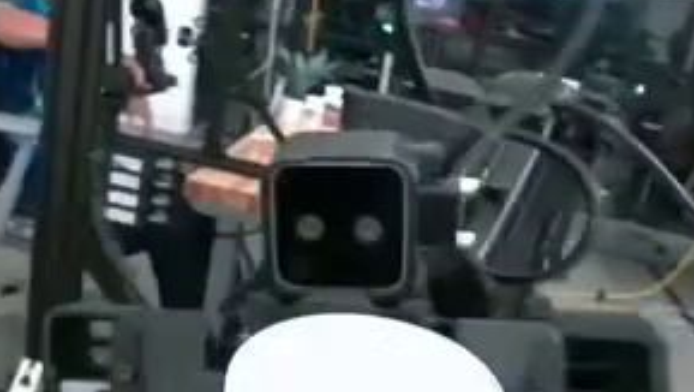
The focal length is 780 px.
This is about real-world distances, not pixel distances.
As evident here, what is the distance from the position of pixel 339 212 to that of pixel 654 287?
4.200 meters

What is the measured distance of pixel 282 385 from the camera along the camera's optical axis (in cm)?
8.4

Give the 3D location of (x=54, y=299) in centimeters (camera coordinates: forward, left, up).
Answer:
(64.0, 24.9, -8.7)

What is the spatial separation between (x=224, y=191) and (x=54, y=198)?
1273mm

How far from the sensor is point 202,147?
198.2 cm

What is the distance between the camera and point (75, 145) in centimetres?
60.4

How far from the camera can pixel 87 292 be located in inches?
25.76

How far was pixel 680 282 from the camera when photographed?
14.073ft

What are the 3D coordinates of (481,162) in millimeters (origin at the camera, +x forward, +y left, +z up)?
(330, -54, 13)

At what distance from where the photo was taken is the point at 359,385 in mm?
85

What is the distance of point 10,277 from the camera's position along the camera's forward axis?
3.023 meters

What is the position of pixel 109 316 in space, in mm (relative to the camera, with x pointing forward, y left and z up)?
(235, 74, -37)

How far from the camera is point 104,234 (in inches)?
25.46

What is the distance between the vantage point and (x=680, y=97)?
4.170m
